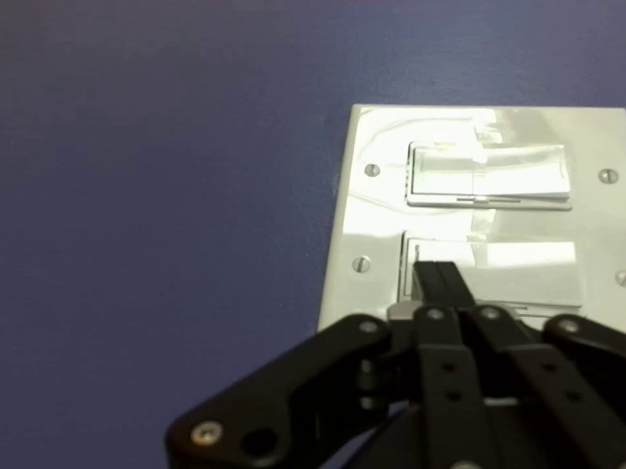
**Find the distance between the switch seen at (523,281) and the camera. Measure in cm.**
17.1 cm

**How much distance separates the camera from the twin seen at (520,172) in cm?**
19.5 cm

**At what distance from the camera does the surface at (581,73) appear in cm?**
22.3 cm

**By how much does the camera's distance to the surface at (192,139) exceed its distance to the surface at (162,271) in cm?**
3.7 cm

